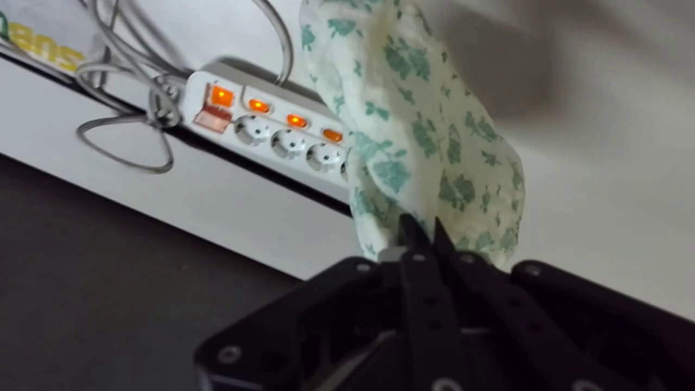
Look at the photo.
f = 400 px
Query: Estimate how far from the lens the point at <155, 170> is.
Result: 21.7 inches
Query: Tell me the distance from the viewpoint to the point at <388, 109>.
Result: 6.3 inches
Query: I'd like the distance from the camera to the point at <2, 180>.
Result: 21.9 inches
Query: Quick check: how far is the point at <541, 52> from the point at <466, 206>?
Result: 12.3 inches
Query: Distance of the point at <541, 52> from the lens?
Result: 16.3 inches
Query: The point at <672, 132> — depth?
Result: 17.9 inches
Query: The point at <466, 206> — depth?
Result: 7.2 inches
